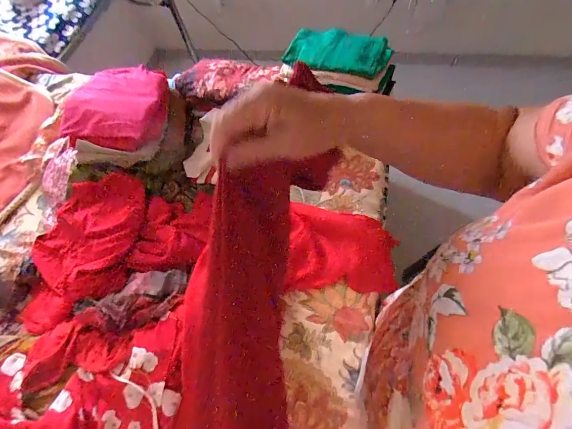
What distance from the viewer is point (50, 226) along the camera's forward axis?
806 mm

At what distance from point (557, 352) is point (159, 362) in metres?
0.601

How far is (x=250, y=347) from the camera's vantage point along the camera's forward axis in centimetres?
65.7

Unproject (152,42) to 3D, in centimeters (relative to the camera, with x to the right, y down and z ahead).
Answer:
(-67.4, -87.0, 159.4)

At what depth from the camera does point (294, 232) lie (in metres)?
0.735

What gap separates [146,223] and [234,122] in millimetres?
572

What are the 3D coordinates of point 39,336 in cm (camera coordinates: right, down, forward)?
(-53.6, 26.6, 68.7)

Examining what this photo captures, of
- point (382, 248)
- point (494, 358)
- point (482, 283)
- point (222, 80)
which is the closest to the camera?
point (494, 358)

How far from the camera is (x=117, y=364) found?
2.027 feet

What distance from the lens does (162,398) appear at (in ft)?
1.874

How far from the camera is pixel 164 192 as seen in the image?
2.662ft

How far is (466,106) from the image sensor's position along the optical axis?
0.346 m

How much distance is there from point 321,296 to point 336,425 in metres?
0.242

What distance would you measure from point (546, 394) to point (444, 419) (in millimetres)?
65

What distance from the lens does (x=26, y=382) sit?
0.626m

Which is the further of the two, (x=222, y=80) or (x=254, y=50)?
(x=254, y=50)

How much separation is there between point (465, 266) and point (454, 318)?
0.039m

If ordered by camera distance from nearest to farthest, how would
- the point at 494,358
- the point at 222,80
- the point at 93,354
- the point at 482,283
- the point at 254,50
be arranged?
1. the point at 494,358
2. the point at 482,283
3. the point at 93,354
4. the point at 222,80
5. the point at 254,50

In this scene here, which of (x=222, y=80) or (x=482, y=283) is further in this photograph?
(x=222, y=80)

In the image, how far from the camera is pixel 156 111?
81.7cm

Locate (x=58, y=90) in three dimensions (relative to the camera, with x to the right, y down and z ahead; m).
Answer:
(-0.795, -0.432, 1.103)

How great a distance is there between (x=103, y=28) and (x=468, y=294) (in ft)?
6.223

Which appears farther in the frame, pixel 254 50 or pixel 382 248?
pixel 254 50
